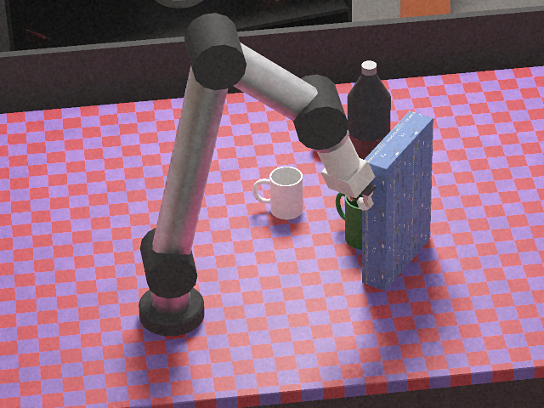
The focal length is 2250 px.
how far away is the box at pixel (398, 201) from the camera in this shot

The camera is 14.2 ft from the box at pixel (398, 201).

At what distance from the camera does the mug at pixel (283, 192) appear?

Estimated at 14.9 ft.

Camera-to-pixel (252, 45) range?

Roughly 16.2 ft from the viewpoint.

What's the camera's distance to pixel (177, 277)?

13.9 ft from the camera.

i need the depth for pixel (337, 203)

Looks like 14.9 ft.

